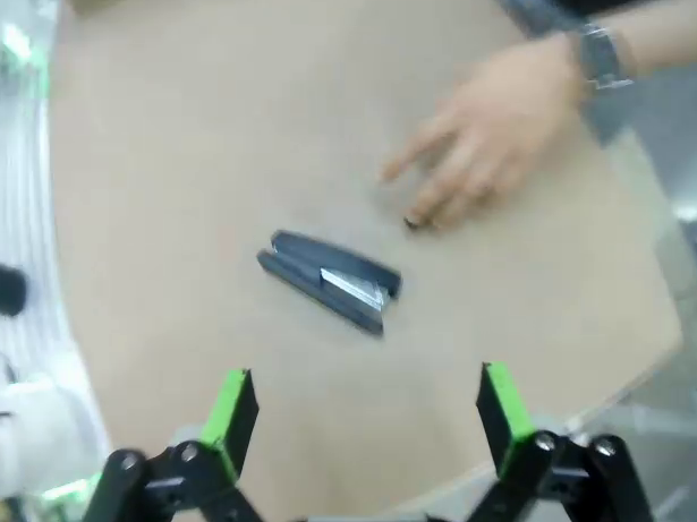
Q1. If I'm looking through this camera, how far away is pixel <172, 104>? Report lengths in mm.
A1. 403 millimetres

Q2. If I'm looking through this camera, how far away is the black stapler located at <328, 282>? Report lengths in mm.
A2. 336 millimetres

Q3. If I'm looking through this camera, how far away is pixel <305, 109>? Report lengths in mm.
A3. 399 millimetres

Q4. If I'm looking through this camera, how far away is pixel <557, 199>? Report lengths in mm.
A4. 379 millimetres

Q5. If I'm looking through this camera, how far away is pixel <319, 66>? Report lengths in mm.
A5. 412 millimetres

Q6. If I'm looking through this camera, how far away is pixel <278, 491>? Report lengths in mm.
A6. 313 millimetres

